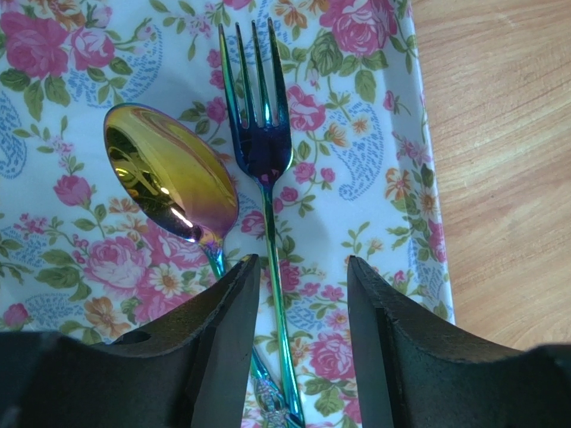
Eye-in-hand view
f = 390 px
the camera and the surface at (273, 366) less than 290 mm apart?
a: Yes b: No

a: Yes

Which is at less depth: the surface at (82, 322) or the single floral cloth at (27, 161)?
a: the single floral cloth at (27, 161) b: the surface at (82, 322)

a: the single floral cloth at (27, 161)

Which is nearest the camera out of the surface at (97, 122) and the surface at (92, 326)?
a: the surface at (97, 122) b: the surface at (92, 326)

a: the surface at (97, 122)

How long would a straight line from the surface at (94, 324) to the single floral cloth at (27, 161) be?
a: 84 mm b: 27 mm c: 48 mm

a: 84 mm

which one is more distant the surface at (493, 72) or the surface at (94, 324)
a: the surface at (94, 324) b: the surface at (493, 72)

a: the surface at (94, 324)

